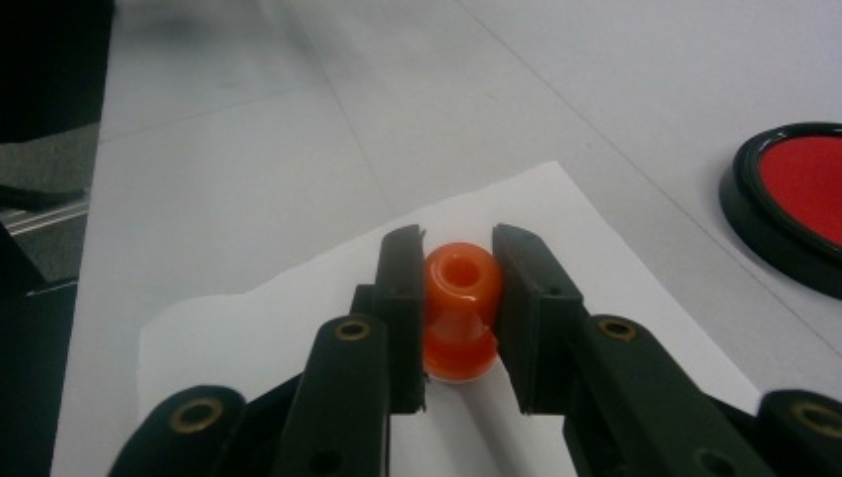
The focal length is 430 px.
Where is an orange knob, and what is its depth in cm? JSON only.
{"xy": [463, 277], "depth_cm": 9.4}
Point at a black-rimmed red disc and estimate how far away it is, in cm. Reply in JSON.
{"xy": [781, 183], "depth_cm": 13.6}
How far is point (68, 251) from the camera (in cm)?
105.0
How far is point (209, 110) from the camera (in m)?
0.202
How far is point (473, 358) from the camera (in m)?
0.093
